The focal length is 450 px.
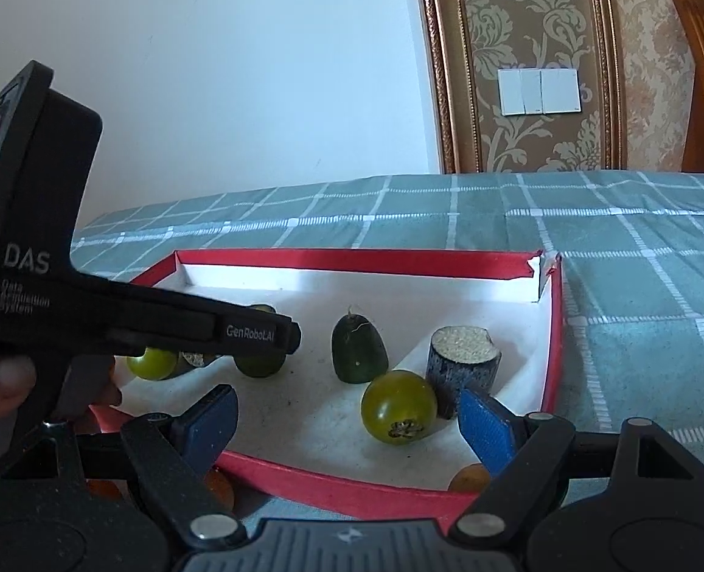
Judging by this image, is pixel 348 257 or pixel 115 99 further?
pixel 115 99

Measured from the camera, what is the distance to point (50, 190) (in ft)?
0.354

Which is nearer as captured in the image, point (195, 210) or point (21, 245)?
point (21, 245)

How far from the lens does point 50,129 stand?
0.347 ft

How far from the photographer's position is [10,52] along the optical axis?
2.387 feet

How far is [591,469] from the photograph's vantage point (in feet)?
0.264

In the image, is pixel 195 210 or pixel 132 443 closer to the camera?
pixel 132 443

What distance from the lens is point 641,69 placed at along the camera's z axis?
776 mm

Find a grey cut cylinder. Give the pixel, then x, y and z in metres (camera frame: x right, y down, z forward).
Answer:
[463,367], at (0.050, 0.037, 0.199)

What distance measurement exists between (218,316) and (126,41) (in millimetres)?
902

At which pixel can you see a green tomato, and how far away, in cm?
(399, 406), 18.9 cm

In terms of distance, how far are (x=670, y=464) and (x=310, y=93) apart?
2.874ft

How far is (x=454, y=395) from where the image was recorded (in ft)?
0.673

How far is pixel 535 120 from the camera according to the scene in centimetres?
78.0

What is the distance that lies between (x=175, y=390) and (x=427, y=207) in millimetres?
340

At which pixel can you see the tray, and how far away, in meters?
[353,261], 0.330 meters

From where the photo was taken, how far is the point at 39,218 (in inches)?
4.15

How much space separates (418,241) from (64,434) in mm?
370

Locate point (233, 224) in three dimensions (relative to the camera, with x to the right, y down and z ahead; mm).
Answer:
(-144, -75, 537)

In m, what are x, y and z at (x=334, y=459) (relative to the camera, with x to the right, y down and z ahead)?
(-0.008, 0.080, 0.200)
